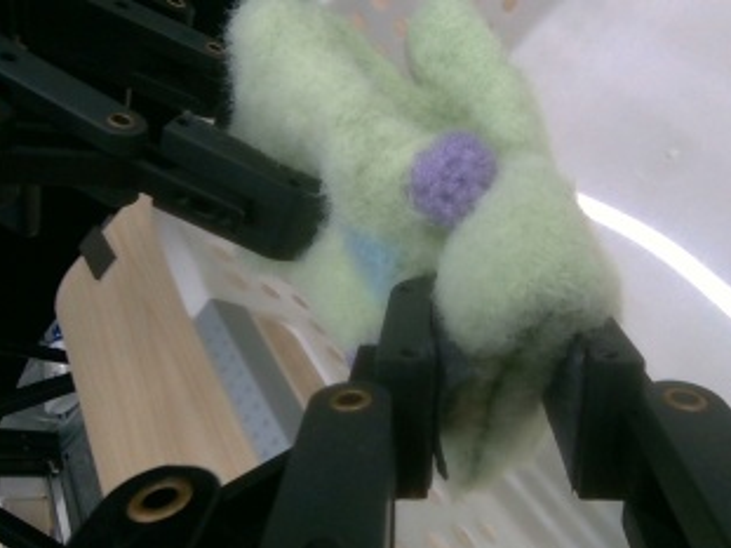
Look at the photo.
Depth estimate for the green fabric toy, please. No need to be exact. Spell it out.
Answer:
nine centimetres
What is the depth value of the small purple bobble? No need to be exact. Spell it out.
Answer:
nine centimetres
